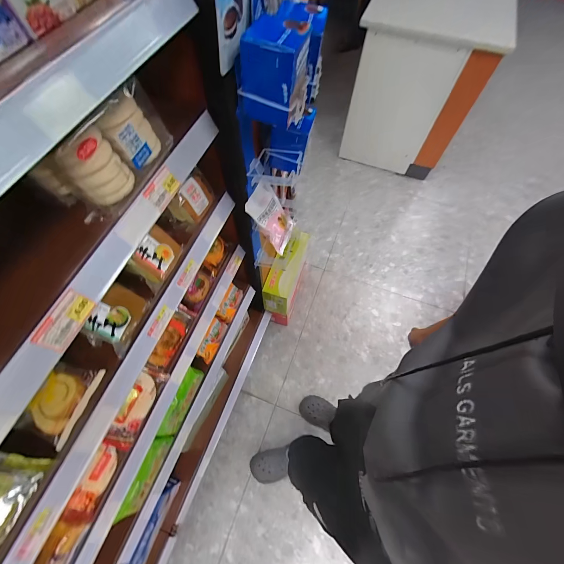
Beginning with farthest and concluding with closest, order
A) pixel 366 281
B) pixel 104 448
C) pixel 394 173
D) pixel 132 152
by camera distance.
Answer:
1. pixel 394 173
2. pixel 366 281
3. pixel 104 448
4. pixel 132 152

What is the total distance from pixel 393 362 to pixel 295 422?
0.579m

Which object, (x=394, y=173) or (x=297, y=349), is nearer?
(x=297, y=349)

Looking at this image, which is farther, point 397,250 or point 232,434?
point 397,250

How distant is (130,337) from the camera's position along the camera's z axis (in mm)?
513

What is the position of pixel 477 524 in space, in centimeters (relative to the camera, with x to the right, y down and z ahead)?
(14.1, 17.6, 20.4)

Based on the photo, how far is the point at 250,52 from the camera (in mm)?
378

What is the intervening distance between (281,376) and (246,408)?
0.761 ft

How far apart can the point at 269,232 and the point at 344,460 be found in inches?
25.00

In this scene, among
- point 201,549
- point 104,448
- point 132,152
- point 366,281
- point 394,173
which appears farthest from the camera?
point 394,173

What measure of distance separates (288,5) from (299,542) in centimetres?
168.0

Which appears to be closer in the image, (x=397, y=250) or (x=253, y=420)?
(x=253, y=420)

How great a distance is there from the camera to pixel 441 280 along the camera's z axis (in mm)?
1756

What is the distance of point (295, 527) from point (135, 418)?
0.994 meters

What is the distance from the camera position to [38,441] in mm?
414

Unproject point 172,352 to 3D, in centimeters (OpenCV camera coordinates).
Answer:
(-27.5, 17.8, 70.7)

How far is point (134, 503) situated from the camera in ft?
2.438

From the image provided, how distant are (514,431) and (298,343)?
133.1cm

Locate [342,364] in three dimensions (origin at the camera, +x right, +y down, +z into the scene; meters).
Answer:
(0.313, 0.427, 1.459)

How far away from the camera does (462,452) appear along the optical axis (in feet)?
0.722

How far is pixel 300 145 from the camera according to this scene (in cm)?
62.8

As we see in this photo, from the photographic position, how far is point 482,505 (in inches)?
7.92

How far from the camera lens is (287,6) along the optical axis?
45.6 cm
